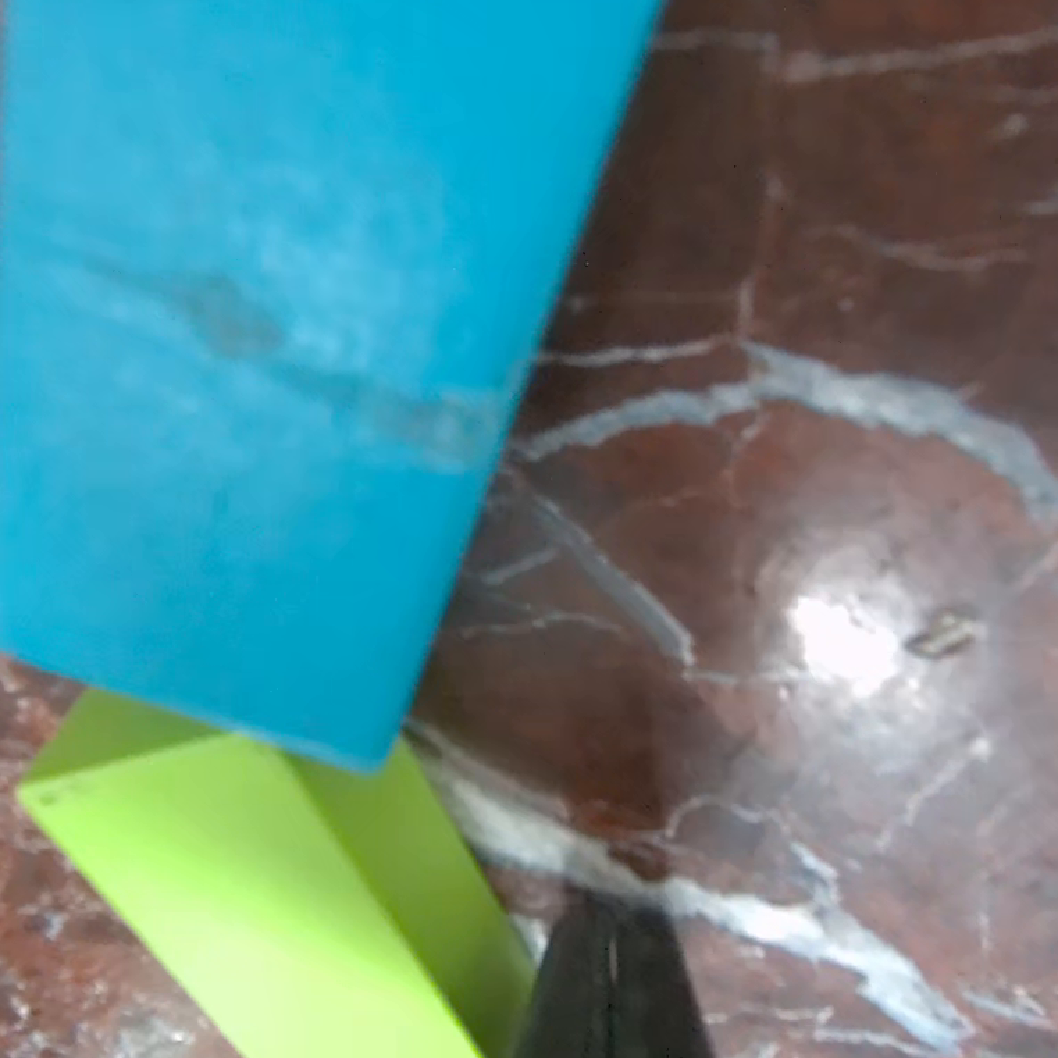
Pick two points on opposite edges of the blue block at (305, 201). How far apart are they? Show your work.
True size ≈ 2.9 cm
Endpoints: (3, 92), (555, 291)
Apparent size = √((555 - 3)² + (291 - 92)²) = 587 px
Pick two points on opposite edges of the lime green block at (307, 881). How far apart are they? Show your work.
True size ≈ 2.8 cm
Endpoints: (185, 989), (424, 779)
Apparent size = √((424 - 185)² + (989 - 779)²) = 318 px
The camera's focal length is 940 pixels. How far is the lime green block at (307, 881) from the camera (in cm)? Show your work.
Depth = focal length × true size / apparent size = 940 × 2.8 / 318 = 8.3 cm
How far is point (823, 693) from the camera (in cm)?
8.1
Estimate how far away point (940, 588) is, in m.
0.075
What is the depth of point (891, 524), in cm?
7.2
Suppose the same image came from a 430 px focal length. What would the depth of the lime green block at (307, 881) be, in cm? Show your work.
Depth = focal length × true size / apparent size = 430 × 2.8 / 318 = 3.8 cm
